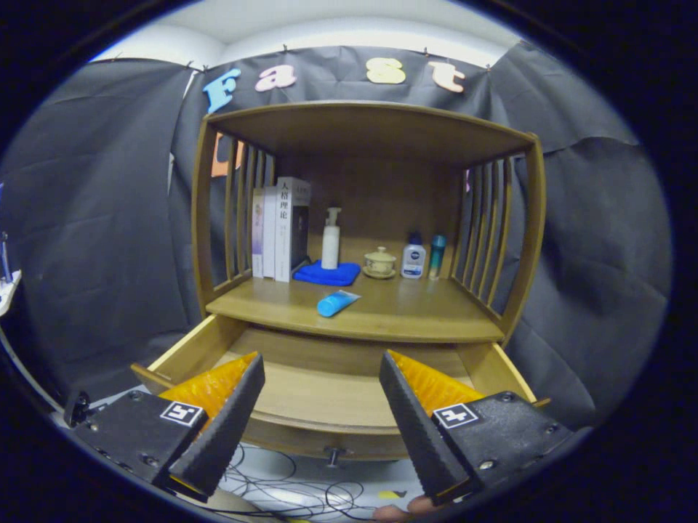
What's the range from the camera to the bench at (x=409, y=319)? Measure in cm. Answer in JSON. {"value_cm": 37.2}
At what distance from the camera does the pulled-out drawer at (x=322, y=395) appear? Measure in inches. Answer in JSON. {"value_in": 12.2}
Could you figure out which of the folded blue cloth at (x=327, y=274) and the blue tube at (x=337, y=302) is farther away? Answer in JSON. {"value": "folded blue cloth"}
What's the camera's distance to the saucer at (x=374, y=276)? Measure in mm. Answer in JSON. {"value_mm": 586}
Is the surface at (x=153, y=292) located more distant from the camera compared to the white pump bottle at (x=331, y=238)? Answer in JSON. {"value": true}
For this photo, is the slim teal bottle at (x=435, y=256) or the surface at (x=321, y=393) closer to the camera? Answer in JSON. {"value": "surface at (x=321, y=393)"}
